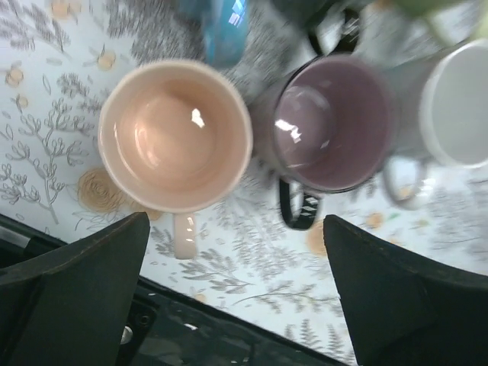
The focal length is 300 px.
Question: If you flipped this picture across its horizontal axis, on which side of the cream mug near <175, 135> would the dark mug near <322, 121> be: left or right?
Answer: Right

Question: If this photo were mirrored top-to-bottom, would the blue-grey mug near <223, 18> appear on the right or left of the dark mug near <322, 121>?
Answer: Left

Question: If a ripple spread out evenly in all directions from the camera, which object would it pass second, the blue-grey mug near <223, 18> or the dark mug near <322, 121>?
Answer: The dark mug

